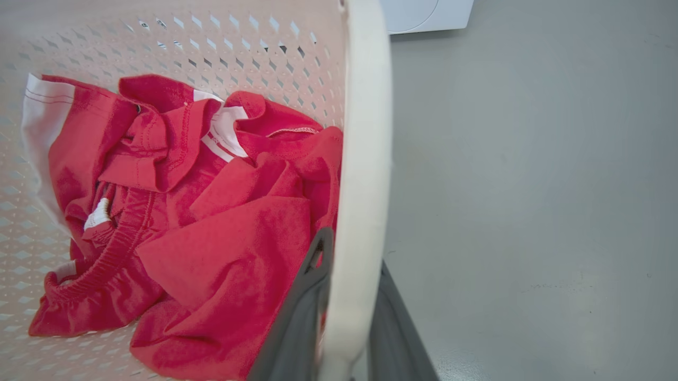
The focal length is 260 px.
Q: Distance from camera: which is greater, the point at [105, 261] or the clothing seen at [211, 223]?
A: The point at [105, 261]
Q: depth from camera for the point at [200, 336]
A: Roughly 15.9 centimeters
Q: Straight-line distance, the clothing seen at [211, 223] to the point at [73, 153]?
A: Roughly 13.4 centimeters
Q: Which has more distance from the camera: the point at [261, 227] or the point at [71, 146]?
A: The point at [71, 146]
